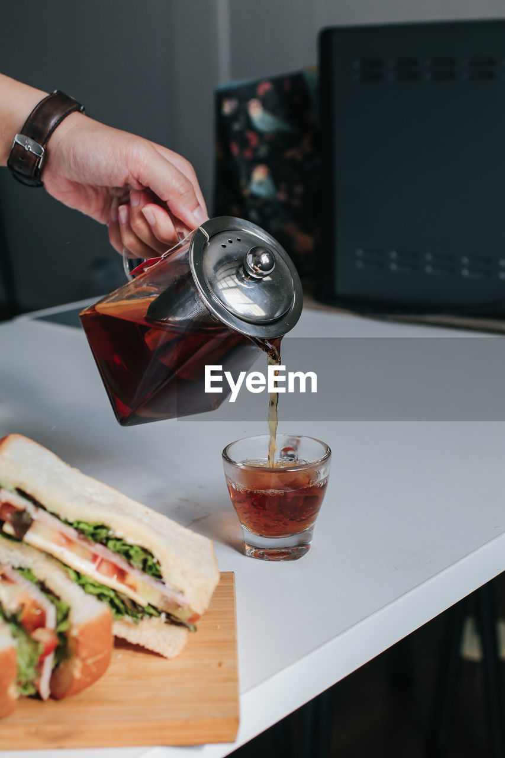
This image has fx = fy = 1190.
* **the drinking glass span across:** 6.8 centimeters
* **the metal teapot lid long side:** 7.2 centimeters
* **the wristwatch physical width:** 2.0 centimeters
* **the wristwatch real-world length:** 6.9 centimeters
* **the glass teapot real width:** 8.0 centimeters
